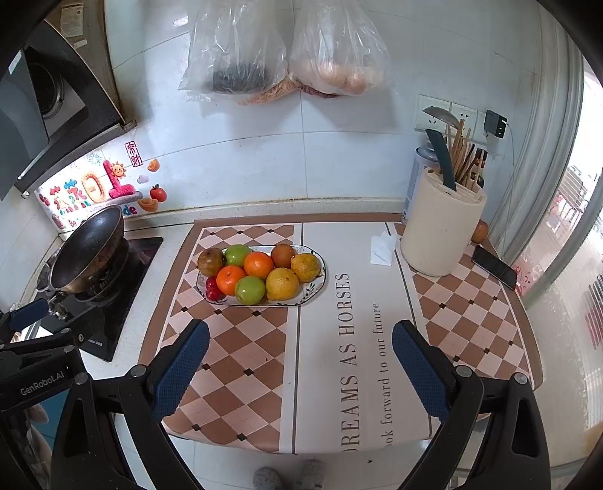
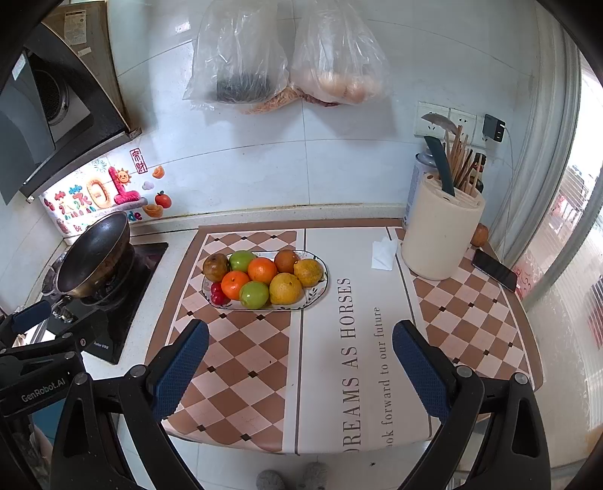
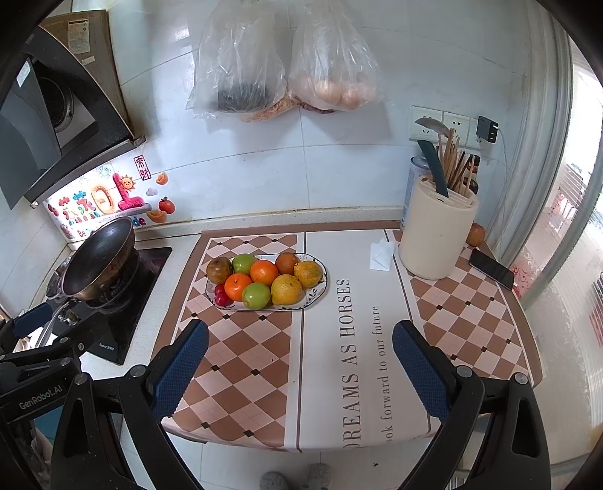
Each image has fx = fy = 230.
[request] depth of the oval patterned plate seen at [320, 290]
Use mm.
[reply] I'd estimate 475 millimeters.
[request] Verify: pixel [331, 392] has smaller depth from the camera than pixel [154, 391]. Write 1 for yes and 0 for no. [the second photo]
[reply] 0
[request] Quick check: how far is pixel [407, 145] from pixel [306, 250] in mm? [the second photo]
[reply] Roughly 362 millimeters.
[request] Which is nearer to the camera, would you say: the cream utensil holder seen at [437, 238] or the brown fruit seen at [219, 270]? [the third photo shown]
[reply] Looks like the cream utensil holder.
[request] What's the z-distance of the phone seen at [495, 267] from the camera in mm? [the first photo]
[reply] 451 millimeters or so.
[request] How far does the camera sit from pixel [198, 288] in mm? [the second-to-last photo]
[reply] Maybe 512 millimeters.
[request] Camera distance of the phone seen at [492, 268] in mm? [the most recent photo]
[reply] The camera is 469 millimeters from the phone seen at [492, 268].
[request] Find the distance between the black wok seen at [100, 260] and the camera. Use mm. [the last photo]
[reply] The depth is 545 millimeters.
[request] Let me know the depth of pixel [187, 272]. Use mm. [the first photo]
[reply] Depth: 521 millimeters.
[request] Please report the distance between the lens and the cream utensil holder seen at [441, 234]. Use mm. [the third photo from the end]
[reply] The depth is 387 millimeters.
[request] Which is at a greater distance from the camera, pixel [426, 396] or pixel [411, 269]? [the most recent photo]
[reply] Pixel [411, 269] is the more distant one.
